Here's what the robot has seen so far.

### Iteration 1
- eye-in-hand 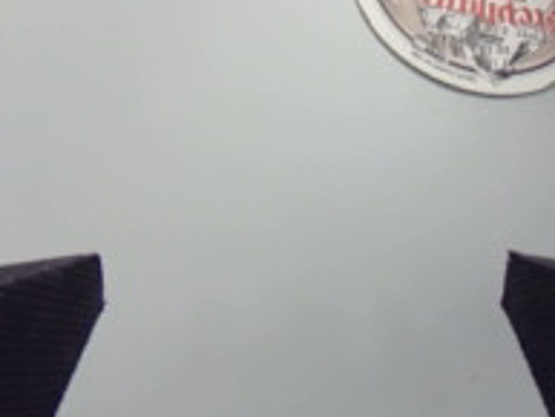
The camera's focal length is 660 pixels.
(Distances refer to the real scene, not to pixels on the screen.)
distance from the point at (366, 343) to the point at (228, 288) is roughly 0.045 m
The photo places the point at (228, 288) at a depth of 0.200 m.
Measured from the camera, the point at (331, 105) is 0.209 m away.

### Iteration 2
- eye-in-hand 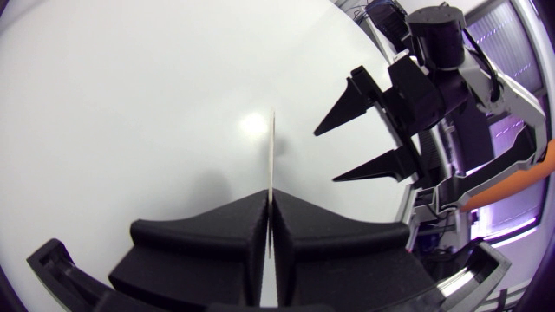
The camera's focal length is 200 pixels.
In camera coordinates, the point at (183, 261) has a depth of 0.042 m.
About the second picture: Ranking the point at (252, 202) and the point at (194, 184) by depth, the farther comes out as the point at (194, 184).
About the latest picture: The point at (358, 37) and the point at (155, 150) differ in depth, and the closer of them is the point at (155, 150).
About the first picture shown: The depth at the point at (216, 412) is 0.193 m.
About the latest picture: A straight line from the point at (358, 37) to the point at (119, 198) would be 0.847 m long.
